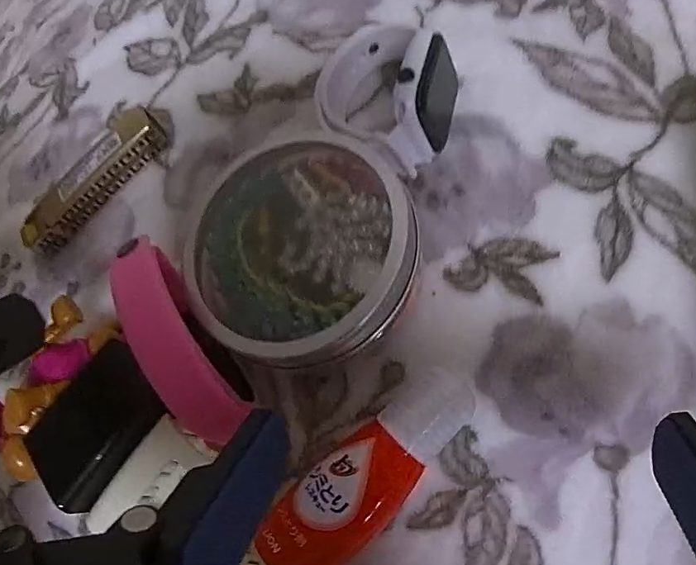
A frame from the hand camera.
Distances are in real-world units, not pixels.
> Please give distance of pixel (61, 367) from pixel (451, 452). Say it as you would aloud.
thirteen centimetres
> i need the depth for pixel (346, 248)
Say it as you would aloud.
fourteen centimetres
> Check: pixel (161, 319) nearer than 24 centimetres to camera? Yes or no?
yes
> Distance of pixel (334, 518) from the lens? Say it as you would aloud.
twelve centimetres
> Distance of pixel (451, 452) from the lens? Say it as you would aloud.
fourteen centimetres
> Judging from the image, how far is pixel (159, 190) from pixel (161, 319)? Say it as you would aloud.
ten centimetres
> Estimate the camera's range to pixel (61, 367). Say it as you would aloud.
fifteen centimetres
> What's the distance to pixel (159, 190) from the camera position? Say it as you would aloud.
twenty centimetres
